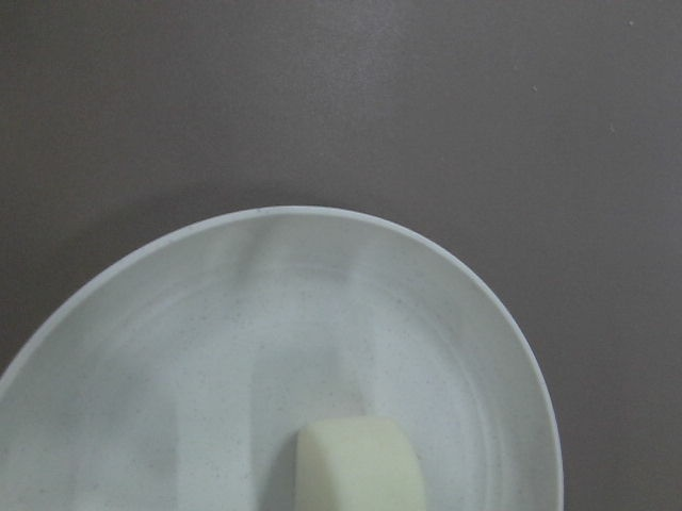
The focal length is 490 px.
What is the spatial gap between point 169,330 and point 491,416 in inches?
4.97

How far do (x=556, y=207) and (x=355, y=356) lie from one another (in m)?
0.129

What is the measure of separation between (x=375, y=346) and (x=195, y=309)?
0.069 meters

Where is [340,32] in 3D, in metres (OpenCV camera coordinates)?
(0.000, -0.095, 0.208)

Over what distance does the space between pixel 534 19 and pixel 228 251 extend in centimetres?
19.9

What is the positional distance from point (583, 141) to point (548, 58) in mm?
45

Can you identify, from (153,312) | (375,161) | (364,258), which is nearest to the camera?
(153,312)

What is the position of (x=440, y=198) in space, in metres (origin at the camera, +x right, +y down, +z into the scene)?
(0.044, -0.026, 0.217)

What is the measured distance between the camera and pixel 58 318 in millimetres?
131

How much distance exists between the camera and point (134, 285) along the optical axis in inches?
5.70

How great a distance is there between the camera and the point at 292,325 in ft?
0.581

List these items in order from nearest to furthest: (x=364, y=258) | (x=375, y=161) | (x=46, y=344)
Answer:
(x=46, y=344) → (x=364, y=258) → (x=375, y=161)

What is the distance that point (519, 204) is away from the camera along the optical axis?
232mm

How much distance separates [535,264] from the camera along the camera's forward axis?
9.17 inches

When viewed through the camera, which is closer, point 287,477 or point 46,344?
point 46,344

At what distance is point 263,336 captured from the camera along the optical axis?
17.3 cm

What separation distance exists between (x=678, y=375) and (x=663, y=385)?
1.3cm

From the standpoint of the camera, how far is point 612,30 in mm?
268

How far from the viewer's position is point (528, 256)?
23.2 centimetres

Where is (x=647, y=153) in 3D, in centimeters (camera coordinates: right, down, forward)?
(16.7, -5.7, 26.9)

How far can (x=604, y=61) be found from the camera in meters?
0.263

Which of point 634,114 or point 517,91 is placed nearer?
point 517,91

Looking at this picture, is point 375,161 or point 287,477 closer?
point 287,477
